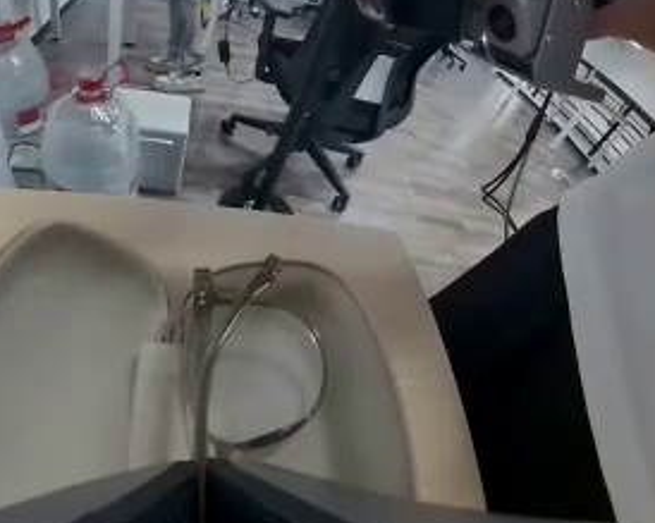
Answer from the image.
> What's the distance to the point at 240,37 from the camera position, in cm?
~229.3 cm.
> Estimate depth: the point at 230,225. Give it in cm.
~20.1 cm.
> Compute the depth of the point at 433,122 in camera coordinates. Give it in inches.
~97.0 in.
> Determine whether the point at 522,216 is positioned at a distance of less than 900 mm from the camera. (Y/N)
N.
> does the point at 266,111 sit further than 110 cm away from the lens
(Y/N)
Y.
